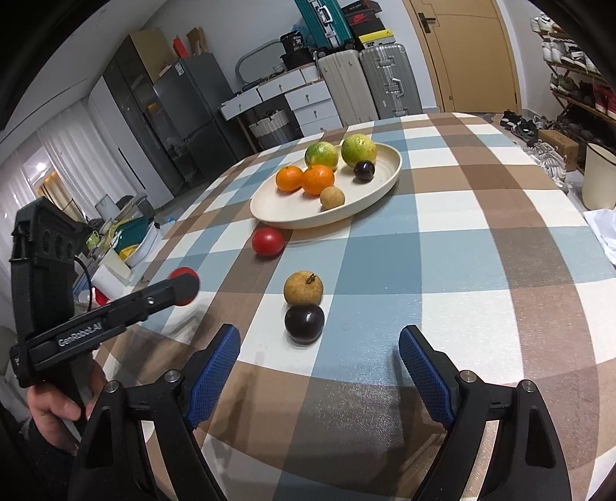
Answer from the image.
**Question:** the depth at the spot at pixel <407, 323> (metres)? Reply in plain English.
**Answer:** From the lens, the spot at pixel <407, 323> is about 0.150 metres away.

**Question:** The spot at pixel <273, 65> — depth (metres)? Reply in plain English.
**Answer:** From the viewpoint of this photo, the spot at pixel <273, 65> is 1.724 metres away.

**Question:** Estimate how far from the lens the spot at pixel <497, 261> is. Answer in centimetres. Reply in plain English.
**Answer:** The spot at pixel <497, 261> has a depth from the camera of 15.0 centimetres.

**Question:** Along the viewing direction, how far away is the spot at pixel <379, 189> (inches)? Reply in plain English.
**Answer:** The camera sees the spot at pixel <379, 189> at a depth of 8.7 inches.

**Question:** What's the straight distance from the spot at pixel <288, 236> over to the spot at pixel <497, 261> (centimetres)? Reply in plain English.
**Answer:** A string stretched from the spot at pixel <288, 236> to the spot at pixel <497, 261> would measure 21.7 centimetres.

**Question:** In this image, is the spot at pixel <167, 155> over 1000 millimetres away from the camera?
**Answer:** yes

